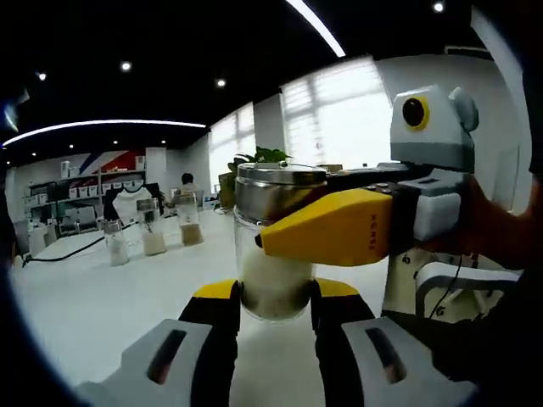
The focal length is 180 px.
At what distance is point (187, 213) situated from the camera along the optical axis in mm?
374

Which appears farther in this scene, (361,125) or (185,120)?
(185,120)

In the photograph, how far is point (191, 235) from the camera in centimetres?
37.8

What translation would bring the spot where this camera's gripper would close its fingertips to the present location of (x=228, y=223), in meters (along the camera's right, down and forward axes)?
(-0.179, 0.029, 0.529)

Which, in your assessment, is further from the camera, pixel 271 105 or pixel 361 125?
pixel 271 105

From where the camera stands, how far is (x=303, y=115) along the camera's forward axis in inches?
98.05

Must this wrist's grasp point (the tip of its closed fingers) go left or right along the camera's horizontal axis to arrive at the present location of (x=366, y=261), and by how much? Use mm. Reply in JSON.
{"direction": "right", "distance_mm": 35}

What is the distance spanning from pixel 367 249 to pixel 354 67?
2.85 m

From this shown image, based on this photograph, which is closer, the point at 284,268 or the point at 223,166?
the point at 284,268

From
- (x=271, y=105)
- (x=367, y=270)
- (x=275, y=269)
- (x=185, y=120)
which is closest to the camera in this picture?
(x=275, y=269)

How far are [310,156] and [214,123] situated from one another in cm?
276.0

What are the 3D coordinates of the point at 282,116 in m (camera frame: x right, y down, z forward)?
(0.087, -1.402, 2.681)

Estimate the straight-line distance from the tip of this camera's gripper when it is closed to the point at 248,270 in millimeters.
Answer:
40

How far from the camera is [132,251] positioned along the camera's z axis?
32.3 centimetres

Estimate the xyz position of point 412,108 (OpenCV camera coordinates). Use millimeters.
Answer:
(101, -69, 90)

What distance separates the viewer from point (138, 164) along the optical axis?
363.8 centimetres

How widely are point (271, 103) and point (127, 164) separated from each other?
4098mm

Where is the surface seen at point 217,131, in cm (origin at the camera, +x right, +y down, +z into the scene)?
(-141.7, -168.8, 387.4)

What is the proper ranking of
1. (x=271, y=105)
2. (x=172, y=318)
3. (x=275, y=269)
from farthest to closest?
(x=271, y=105) → (x=172, y=318) → (x=275, y=269)

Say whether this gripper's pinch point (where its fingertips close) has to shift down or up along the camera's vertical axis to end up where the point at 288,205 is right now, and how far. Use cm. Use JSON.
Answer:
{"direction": "up", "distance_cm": 4.9}

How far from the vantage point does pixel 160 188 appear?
4.18 metres

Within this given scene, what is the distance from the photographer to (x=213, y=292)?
0.09 m

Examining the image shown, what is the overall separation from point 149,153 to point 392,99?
5584 millimetres

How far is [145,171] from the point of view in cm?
383.5

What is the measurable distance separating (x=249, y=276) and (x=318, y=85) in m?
2.89

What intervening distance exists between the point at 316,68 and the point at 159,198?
9.117ft

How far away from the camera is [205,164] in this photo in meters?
4.28
